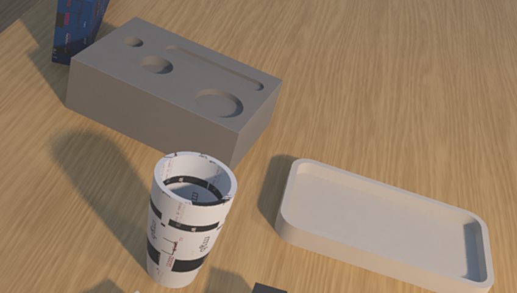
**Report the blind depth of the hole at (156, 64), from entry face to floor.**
~0.008 meters

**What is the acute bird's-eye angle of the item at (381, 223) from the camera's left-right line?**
~11 deg

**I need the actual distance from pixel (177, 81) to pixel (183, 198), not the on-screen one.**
~0.130 meters

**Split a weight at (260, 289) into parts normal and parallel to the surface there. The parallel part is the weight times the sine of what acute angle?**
~0 deg

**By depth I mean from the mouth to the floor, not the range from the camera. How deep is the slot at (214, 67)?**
~0.003 meters

